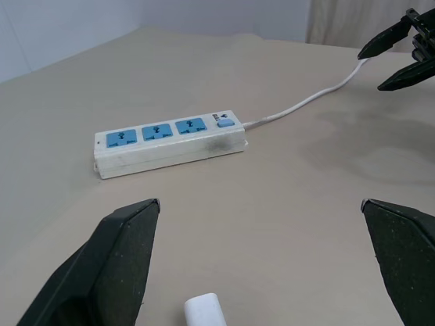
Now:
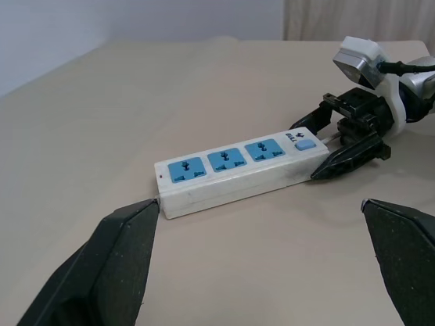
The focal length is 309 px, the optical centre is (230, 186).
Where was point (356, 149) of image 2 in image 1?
moved
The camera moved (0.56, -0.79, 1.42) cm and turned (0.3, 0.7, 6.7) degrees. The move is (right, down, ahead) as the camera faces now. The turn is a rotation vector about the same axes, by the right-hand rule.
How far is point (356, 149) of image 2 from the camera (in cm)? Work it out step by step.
In image 1: it moved, so can't triangulate
Depth ≈ 29.6 cm
